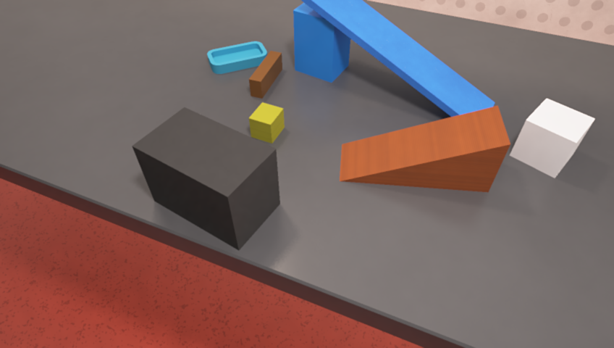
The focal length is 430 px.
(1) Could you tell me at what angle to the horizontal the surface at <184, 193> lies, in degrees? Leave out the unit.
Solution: 90
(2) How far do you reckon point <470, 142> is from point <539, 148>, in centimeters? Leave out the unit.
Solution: 8.7
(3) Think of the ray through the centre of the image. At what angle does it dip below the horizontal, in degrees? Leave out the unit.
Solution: 47
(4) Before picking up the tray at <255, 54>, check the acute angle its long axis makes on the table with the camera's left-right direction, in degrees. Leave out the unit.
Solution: 22
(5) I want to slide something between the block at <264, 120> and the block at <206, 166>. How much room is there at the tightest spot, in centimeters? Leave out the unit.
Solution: 6.0
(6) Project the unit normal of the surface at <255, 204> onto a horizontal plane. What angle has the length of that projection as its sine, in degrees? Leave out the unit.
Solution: 90
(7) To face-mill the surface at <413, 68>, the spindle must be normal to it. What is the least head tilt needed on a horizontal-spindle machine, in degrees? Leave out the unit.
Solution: 66
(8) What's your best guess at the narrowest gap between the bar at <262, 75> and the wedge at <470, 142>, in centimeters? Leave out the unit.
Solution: 12.4
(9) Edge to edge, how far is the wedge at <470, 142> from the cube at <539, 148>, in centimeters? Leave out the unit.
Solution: 3.2
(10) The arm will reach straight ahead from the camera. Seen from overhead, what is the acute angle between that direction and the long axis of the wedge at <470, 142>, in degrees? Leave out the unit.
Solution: 84
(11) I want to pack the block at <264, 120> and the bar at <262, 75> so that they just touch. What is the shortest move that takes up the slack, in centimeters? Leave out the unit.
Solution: 4.3
